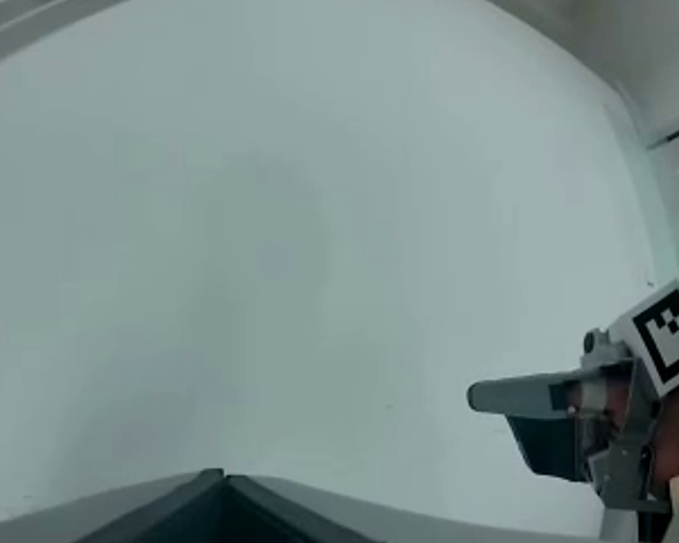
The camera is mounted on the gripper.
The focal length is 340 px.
Depth-wise, the spot at [93, 46] exceeds the spot at [7, 345] by 20 centimeters.
The picture puts the spot at [279, 166] at a depth of 63 centimeters.
From the spot at [363, 358] to the spot at [313, 281] it is 16 centimeters.
The camera's distance to the spot at [297, 197] comes out to 63 centimeters.
From the look of it, the spot at [313, 281] is 60 centimeters from the camera.
The spot at [363, 358] lies at roughly 60 centimeters from the camera.
